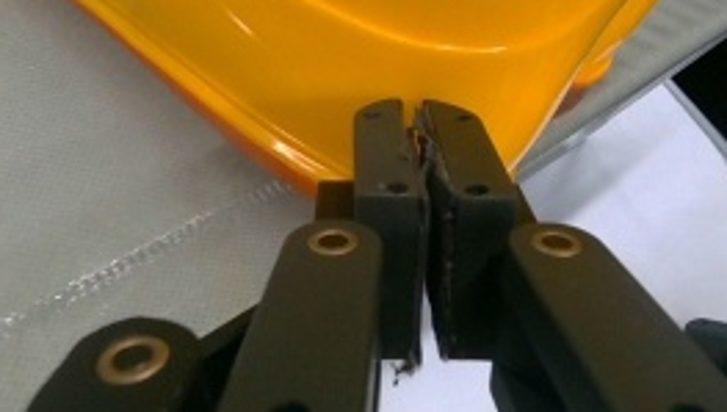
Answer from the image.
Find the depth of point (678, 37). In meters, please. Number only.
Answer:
0.201
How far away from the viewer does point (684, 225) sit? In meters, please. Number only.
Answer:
0.438
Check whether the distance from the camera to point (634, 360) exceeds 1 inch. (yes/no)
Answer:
Yes
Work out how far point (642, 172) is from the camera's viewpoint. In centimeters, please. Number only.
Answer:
44.2
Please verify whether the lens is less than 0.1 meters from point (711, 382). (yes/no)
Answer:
Yes
